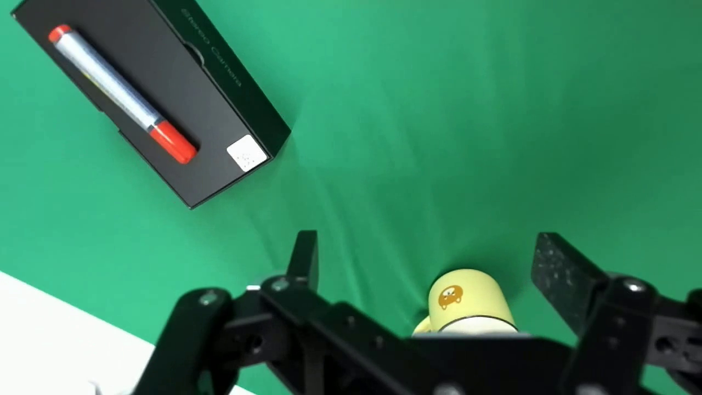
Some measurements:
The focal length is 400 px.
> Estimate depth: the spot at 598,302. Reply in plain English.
Looks like 10.1 cm.
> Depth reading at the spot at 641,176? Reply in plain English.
40.6 cm from the camera.
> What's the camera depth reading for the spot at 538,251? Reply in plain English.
I'd estimate 16.0 cm.
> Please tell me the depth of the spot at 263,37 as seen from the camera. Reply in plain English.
Close to 37.0 cm.
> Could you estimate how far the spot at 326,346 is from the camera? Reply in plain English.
That's 8.8 cm.
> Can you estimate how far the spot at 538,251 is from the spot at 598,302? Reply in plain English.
Roughly 6.0 cm in a straight line.
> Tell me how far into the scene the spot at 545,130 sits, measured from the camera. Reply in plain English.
The spot at 545,130 sits about 39.1 cm away.
